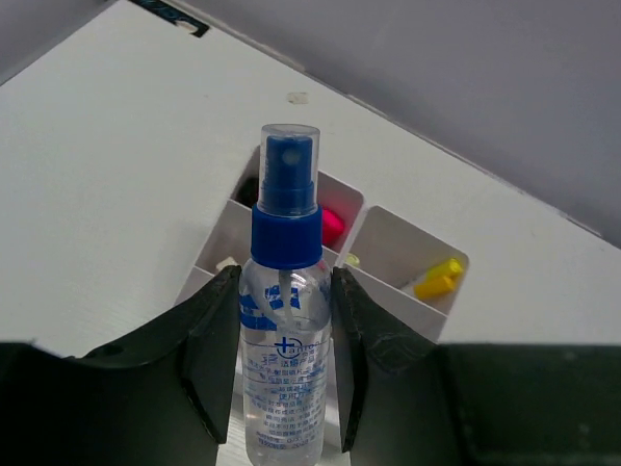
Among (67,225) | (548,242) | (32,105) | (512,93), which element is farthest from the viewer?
(548,242)

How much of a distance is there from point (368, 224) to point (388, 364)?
269 millimetres

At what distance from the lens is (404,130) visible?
1.944 feet

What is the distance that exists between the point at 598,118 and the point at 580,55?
95 millimetres

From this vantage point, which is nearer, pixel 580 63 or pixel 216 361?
pixel 216 361

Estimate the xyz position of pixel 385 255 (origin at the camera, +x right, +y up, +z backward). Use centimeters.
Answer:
(6.3, -1.9, -34.9)

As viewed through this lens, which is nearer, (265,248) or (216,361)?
(216,361)

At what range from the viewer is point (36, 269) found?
0.338 metres

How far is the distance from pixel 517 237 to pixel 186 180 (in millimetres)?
443

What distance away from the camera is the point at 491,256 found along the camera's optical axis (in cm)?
52.9

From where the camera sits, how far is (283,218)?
12.4 centimetres

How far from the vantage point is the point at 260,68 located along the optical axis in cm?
55.8

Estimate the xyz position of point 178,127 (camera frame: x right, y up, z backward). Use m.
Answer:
(-0.151, 0.121, -0.462)

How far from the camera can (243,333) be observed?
140 mm

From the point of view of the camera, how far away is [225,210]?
30.4cm

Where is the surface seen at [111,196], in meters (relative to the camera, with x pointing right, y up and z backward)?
(-0.195, 0.036, -0.394)

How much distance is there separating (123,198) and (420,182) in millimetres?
369

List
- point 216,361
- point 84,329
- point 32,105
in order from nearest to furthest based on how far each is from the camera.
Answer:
point 216,361 → point 84,329 → point 32,105

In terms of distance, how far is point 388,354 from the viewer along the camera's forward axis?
7.2 centimetres

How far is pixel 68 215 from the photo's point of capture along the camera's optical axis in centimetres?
37.0

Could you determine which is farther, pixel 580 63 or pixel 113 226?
pixel 580 63

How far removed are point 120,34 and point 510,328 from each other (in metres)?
0.596

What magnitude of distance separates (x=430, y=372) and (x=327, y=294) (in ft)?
0.326
